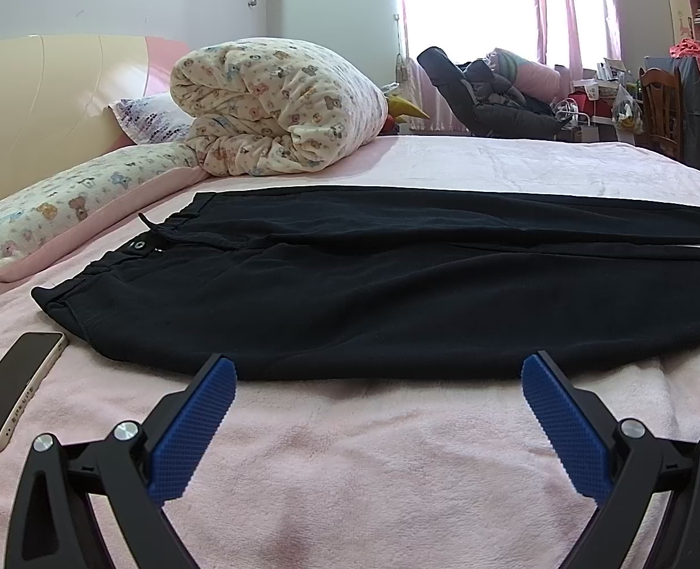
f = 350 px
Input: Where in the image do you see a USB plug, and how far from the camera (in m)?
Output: There isn't a USB plug in this view.
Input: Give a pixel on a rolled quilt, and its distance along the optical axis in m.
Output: column 274, row 106, 0.697 meters
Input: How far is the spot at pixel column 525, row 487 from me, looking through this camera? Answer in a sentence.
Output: The depth of the spot at pixel column 525, row 487 is 0.110 meters.
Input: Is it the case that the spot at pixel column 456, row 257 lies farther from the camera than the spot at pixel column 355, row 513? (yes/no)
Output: Yes.
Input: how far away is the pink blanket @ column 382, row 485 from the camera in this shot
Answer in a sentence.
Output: Seen from the camera, the pink blanket @ column 382, row 485 lies at a depth of 0.123 meters.
